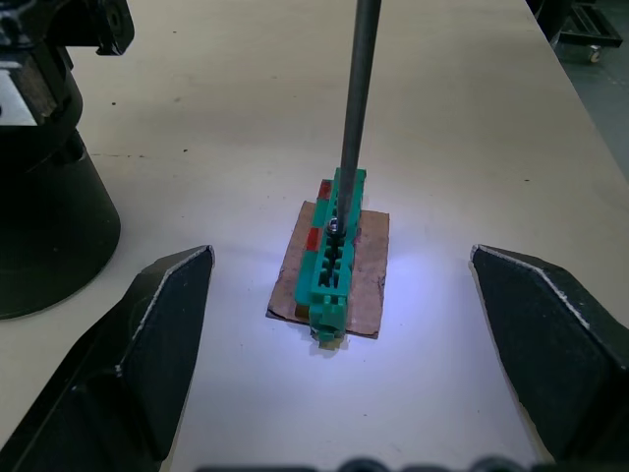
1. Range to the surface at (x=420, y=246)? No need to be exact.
about 0.12m
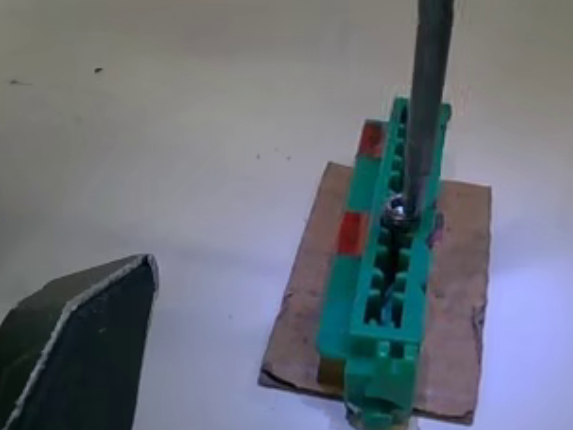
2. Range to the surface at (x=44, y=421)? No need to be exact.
about 0.07m
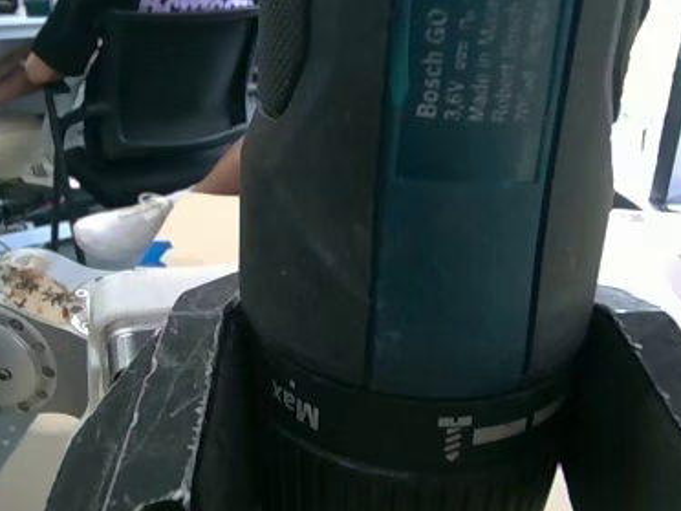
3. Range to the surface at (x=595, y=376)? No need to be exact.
about 0.08m
